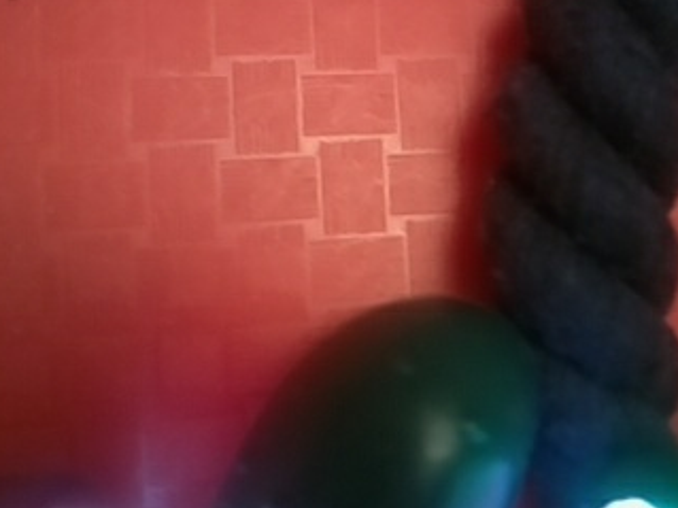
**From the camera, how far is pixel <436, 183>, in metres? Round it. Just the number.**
0.09

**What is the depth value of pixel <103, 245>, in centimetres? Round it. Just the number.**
8

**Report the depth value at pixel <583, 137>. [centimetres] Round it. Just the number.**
8

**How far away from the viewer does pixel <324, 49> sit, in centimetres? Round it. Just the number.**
9

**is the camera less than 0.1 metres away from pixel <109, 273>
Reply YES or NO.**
YES

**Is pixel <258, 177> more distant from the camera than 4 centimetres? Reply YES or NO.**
YES

